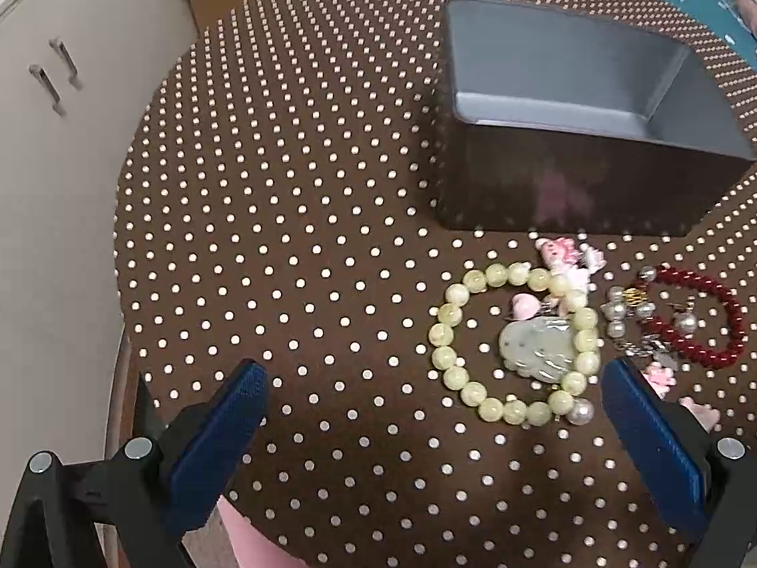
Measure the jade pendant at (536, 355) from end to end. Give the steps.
True size ≈ 2.7 cm
Edges: (535, 316), (538, 381)
Apparent size = √((538 − 535)² + (381 − 316)²) = 65 px
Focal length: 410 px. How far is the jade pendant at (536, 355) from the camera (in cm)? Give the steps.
Depth = focal length × true size / apparent size = 410 × 2.7 / 65 = 17.0 cm
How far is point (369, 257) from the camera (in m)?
0.183
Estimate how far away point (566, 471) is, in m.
0.144
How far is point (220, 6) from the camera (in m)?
0.847
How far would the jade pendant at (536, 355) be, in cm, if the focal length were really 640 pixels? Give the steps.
Depth = focal length × true size / apparent size = 640 × 2.7 / 65 = 26.6 cm
